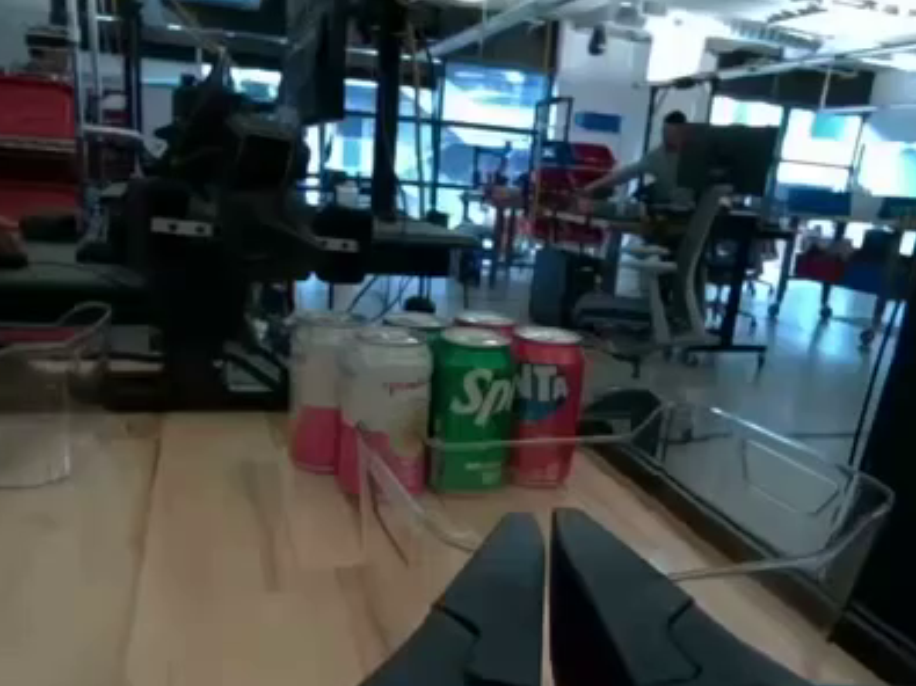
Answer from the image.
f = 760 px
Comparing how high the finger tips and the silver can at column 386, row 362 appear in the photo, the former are lower.
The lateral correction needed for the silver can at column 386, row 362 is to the left.
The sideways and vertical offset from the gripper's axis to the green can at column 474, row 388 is 0.4 centimetres to the right and 12.0 centimetres down.
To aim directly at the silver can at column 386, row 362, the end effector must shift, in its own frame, down.
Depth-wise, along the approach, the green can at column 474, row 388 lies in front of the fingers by 42.8 centimetres.
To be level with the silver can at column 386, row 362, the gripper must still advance 41.0 centimetres.
